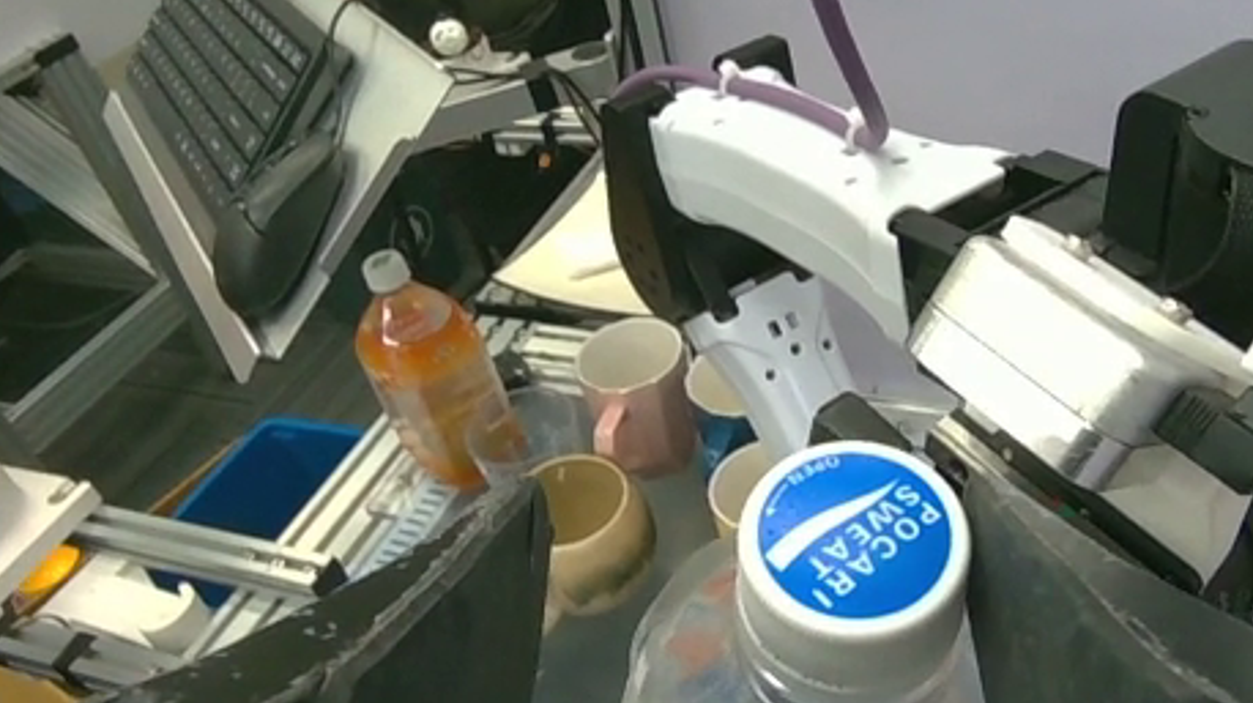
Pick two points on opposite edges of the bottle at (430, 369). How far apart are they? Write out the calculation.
Physical size: about 16.3 cm
Edge pixels: (373, 254), (467, 442)
Apparent size = sqrt((467 - 373)^2 + (442 - 254)^2) = 210 px
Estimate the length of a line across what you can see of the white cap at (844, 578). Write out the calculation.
Physical size: about 2.6 cm
Edge pixels: (740, 578), (964, 578)
Apparent size = 964 - 740 = 224 px
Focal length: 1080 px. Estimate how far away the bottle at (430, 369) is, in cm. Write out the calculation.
Depth = focal length * physical size / apparent size = 1080 * 16.3 / 210 = 83.8 cm
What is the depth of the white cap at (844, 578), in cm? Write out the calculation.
Depth = focal length * physical size / apparent size = 1080 * 2.6 / 224 = 12.5 cm
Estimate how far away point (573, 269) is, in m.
1.09
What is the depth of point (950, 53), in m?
0.69
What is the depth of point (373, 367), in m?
0.81
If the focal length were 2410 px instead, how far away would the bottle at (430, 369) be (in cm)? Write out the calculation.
Depth = focal length * physical size / apparent size = 2410 * 16.3 / 210 = 187.1 cm
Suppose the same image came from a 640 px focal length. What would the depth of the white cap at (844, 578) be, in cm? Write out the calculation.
Depth = focal length * physical size / apparent size = 640 * 2.6 / 224 = 7.4 cm
